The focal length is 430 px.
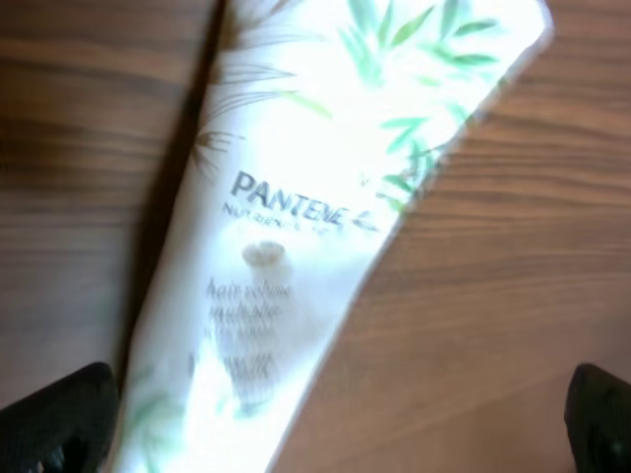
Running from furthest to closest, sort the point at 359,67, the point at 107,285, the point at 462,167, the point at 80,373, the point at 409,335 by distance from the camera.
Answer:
the point at 409,335, the point at 462,167, the point at 107,285, the point at 359,67, the point at 80,373

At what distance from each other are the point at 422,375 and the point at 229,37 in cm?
17.8

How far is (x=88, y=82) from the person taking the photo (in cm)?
10.4

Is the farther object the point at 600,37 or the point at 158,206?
the point at 600,37

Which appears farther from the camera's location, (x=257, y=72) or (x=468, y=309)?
(x=468, y=309)

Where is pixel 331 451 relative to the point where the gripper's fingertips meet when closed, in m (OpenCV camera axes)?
(0.005, 0.077, 0.124)

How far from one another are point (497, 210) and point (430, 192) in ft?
0.122

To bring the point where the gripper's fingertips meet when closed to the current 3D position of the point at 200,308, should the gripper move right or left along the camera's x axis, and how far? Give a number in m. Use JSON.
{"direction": "left", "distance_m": 0.035}

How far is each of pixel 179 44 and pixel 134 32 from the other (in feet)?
0.033

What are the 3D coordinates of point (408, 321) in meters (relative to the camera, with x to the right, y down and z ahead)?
(0.041, 0.038, 0.188)

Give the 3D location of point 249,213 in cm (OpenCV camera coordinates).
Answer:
(-1.7, -0.6, 11.4)

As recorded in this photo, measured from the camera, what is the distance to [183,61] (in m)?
0.108

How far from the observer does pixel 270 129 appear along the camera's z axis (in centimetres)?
10.7

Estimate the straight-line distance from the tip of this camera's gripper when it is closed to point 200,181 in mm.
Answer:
61

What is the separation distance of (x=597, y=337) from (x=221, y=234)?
0.257 m

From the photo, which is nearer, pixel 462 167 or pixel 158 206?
pixel 158 206

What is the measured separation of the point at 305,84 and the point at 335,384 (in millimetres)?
137

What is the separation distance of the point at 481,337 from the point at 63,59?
0.205 m

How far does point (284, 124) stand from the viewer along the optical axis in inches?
4.25

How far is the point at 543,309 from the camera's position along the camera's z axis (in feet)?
0.726

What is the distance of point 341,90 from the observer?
0.357 feet

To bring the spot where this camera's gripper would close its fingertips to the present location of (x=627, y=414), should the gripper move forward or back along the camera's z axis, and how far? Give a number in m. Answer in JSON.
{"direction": "back", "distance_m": 0.027}

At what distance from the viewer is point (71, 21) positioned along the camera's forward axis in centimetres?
9.7

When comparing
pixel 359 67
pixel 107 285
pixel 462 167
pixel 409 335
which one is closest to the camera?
pixel 359 67

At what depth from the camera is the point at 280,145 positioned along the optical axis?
109mm

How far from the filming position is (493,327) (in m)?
0.213

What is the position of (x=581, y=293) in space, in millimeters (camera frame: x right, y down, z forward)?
(146, 31, 227)
